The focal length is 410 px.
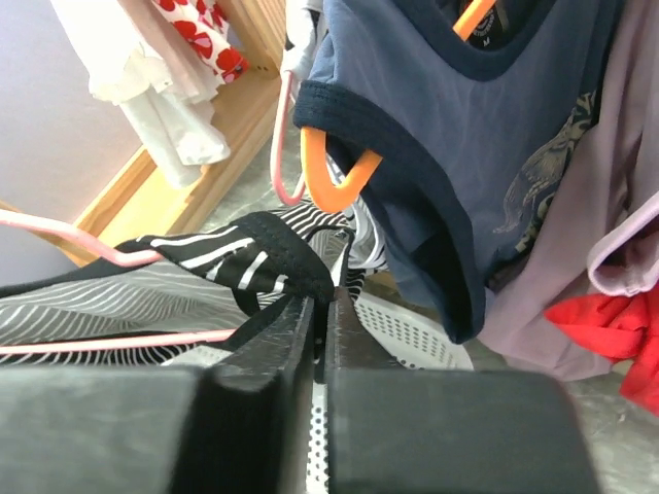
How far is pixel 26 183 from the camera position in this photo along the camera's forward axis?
2.293ft

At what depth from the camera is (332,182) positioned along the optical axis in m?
0.183

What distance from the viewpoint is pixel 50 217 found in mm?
749

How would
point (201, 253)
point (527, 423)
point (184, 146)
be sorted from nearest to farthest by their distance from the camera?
point (527, 423) → point (201, 253) → point (184, 146)

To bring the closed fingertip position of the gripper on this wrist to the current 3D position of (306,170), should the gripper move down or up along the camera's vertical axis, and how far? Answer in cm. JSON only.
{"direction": "up", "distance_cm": 4.9}

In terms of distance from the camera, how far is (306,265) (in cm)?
12.4

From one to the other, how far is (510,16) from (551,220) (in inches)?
7.31

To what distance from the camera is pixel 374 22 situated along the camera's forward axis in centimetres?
15.5

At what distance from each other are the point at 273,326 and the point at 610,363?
38.7cm

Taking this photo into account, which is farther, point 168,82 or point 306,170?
point 168,82

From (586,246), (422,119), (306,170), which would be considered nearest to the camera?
(306,170)

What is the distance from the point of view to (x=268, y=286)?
124 millimetres

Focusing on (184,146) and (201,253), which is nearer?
(201,253)

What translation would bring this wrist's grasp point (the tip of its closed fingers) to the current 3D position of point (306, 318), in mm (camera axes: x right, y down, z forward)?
(-3, 1, -42)

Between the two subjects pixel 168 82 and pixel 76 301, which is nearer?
pixel 76 301

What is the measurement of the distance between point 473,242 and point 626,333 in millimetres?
154

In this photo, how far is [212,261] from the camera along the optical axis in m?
0.124

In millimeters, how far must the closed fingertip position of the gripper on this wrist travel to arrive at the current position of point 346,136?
63

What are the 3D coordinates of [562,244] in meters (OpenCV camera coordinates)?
(0.204, 0.000, 0.363)

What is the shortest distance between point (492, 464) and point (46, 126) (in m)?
0.869

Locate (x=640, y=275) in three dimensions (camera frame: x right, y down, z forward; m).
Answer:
(0.177, 0.018, 0.233)

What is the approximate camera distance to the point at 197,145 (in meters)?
0.649

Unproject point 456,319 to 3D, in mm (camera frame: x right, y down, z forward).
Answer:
(98, 61, 330)

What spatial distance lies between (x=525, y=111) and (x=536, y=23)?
0.059 meters

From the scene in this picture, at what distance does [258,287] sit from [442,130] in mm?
138

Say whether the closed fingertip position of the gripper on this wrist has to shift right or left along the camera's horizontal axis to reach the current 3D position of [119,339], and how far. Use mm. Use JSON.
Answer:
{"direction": "left", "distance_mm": 76}

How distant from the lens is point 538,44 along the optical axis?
26.5cm
